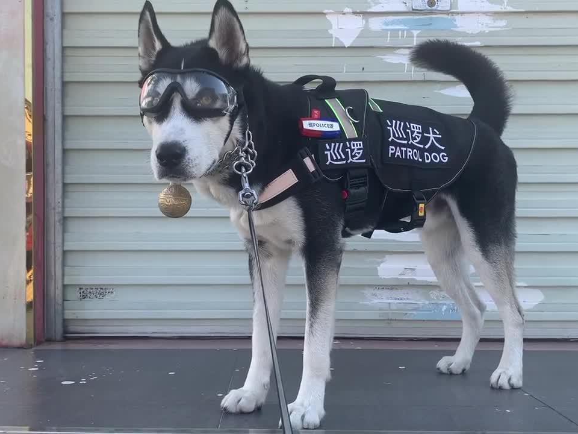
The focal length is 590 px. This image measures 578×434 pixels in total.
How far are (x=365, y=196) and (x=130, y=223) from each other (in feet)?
7.68

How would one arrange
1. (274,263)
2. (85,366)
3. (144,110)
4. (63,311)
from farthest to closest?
(63,311), (85,366), (274,263), (144,110)

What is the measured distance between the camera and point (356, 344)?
4.58 m

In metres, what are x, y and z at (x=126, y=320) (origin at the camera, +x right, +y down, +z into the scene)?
(-1.29, 0.83, 4.66)

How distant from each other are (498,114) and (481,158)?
563mm

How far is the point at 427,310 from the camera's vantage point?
4675mm

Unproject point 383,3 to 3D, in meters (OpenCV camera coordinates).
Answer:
(0.73, -1.67, 4.64)

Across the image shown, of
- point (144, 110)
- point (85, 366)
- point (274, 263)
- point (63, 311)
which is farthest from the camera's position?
point (63, 311)

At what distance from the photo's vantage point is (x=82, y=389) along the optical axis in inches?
129

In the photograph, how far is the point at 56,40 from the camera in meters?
4.44

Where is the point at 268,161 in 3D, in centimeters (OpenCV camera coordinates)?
(-10, -26, 277)

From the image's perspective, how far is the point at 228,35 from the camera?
259cm

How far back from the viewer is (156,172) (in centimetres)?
235

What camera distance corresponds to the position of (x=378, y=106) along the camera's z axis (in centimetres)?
330

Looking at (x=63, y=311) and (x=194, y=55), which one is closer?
(x=194, y=55)

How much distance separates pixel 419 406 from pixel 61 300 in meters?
2.87

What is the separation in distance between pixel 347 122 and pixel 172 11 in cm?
228

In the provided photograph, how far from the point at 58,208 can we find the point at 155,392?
76.0 inches

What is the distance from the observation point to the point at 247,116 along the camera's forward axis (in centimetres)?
267

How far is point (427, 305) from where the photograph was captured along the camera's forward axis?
184 inches

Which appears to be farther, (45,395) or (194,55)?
(45,395)

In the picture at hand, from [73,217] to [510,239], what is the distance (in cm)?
318
